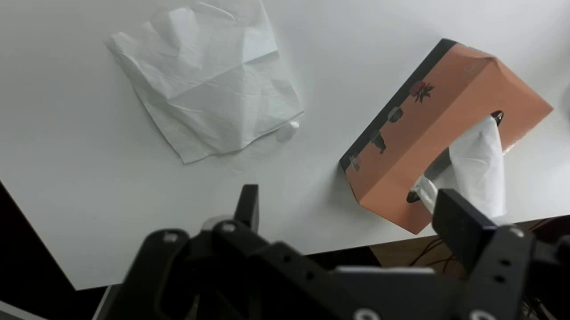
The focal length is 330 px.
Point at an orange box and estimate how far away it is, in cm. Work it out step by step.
Position in the image: (462, 87)
Endpoints: (374, 212), (504, 65)
Apparent size = √((504 - 374)² + (212 - 65)²) = 196 px
True size ≈ 23.2 cm
Depth = focal length · true size / apparent size = 330 · 23.2 / 196 = 39.1 cm
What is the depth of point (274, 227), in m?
0.620
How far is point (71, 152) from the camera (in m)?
0.508
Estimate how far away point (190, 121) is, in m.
0.479
